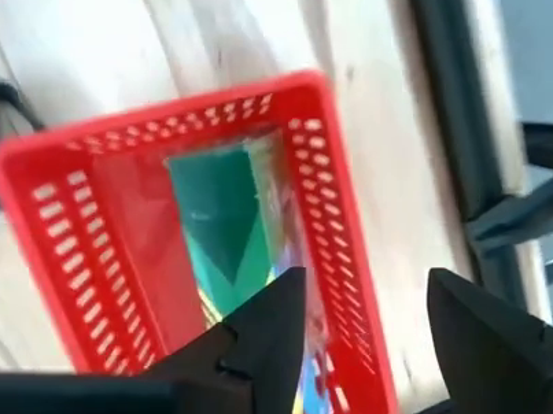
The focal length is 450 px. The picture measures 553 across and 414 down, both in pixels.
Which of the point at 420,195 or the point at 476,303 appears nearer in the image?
the point at 476,303

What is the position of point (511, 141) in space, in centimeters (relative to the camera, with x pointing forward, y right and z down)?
(21.6, 11.9, -3.3)

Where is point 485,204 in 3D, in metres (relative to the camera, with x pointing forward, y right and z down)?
(0.214, 0.104, -0.001)

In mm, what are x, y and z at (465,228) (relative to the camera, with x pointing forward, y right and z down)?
(215, 95, 11)

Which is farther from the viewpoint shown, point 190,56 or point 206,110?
point 190,56

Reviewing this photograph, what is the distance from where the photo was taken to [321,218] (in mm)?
189

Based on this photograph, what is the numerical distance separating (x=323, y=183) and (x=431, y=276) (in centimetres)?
8.2

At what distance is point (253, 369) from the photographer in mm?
61

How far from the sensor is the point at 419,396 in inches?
10.03

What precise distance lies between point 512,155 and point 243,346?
20.0 centimetres

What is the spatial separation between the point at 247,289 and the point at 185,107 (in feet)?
0.206

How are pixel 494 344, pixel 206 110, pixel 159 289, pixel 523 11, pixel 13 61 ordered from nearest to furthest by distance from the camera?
pixel 494 344 < pixel 206 110 < pixel 13 61 < pixel 159 289 < pixel 523 11

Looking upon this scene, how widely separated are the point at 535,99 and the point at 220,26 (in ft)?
3.794

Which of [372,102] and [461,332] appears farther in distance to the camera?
[372,102]

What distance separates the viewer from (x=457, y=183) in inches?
8.67

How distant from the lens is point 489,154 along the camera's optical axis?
20.8cm

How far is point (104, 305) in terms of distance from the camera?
194 mm

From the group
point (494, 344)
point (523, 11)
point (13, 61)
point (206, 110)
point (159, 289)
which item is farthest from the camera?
point (523, 11)

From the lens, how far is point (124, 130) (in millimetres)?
159

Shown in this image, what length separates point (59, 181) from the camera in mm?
181

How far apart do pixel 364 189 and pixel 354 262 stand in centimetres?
5.8

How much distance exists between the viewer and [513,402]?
0.064 metres

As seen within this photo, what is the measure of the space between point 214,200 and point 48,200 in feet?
0.219
